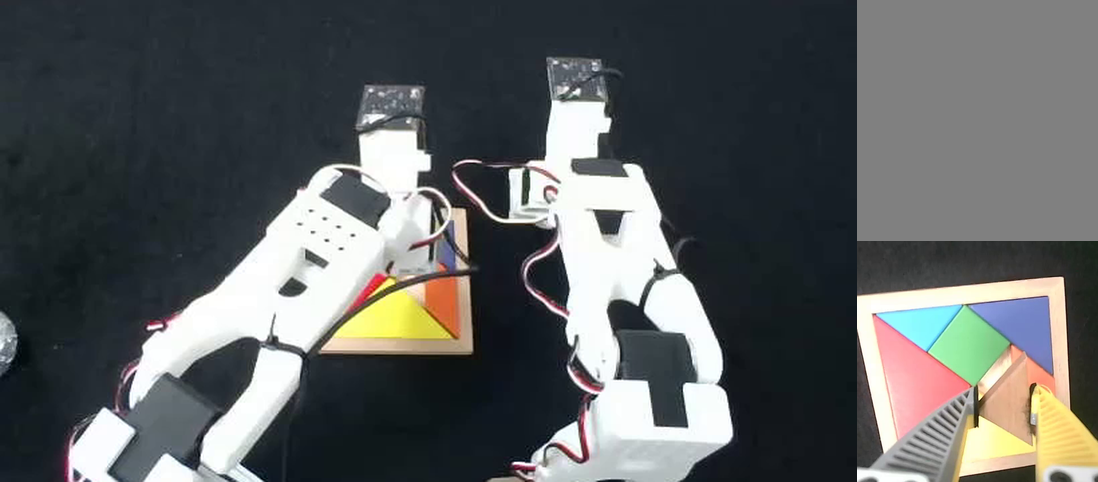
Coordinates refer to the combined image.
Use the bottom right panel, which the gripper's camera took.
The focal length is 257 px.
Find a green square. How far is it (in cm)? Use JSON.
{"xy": [968, 343], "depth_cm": 15.7}
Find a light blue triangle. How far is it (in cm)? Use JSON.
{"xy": [921, 325], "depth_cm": 15.1}
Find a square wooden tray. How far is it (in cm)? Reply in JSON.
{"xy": [958, 294], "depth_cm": 15.2}
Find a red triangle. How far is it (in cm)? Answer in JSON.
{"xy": [915, 384], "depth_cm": 15.7}
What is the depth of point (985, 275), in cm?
15.3
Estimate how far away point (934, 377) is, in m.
0.16
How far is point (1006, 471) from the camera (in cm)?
17.9
